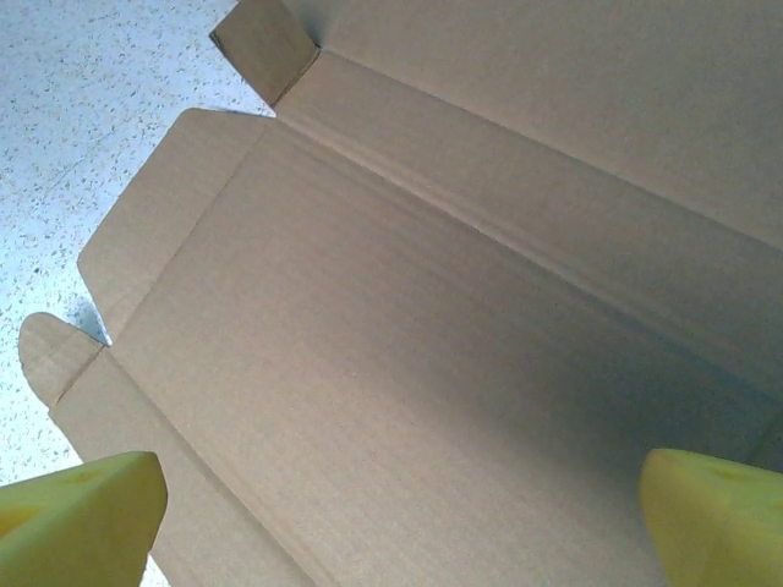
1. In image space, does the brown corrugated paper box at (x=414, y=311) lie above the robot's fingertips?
Yes.
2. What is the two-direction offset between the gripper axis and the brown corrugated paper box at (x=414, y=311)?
The gripper should go 7 millimetres to the right and 28 millimetres down.
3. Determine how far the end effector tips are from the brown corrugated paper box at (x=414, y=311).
I estimate 126 millimetres.
